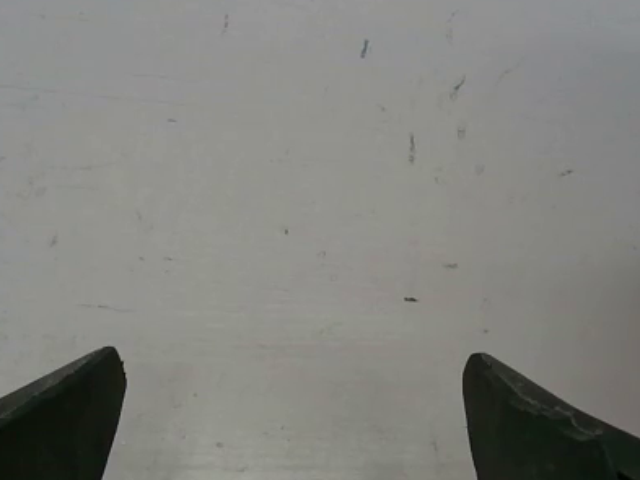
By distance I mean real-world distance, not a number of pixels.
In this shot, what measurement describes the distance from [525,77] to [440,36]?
0.04 m

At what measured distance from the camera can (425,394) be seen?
0.21 metres

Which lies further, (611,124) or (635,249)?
(611,124)

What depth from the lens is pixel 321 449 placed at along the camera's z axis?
193mm

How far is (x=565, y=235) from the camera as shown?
249mm

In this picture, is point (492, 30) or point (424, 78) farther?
point (492, 30)

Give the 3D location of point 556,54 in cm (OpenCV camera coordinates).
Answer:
(11.1, -8.7, 30.8)

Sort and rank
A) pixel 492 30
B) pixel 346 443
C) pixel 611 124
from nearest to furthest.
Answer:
pixel 346 443 → pixel 611 124 → pixel 492 30

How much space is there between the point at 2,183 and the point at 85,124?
0.130ft

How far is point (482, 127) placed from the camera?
0.906 feet

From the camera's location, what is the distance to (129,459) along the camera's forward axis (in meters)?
0.18

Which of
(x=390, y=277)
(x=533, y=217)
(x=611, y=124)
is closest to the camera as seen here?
(x=390, y=277)

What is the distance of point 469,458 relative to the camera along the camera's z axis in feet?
0.64

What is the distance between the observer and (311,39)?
0.30m

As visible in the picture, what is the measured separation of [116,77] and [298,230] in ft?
0.35

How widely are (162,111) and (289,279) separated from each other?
0.09m

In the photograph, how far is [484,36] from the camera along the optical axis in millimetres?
309

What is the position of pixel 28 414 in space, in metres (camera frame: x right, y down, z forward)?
(-0.048, 0.029, 0.102)

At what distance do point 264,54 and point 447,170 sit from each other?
0.10m

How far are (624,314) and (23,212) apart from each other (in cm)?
22.1

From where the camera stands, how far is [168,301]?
21.6 centimetres

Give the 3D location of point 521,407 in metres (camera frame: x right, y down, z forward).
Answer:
(0.035, 0.029, 0.107)

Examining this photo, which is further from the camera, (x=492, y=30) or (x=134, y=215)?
(x=492, y=30)
